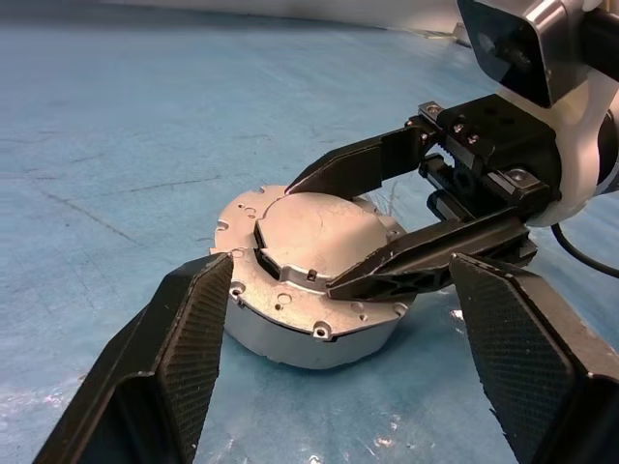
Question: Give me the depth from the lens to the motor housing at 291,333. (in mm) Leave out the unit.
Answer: 142

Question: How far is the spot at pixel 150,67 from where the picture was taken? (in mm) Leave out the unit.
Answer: 377

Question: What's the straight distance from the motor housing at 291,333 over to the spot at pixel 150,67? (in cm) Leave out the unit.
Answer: 34.5

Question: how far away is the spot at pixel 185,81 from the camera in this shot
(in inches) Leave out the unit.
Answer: 14.5

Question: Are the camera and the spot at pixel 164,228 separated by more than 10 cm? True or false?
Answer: true

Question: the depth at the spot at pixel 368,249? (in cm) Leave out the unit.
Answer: 16.6

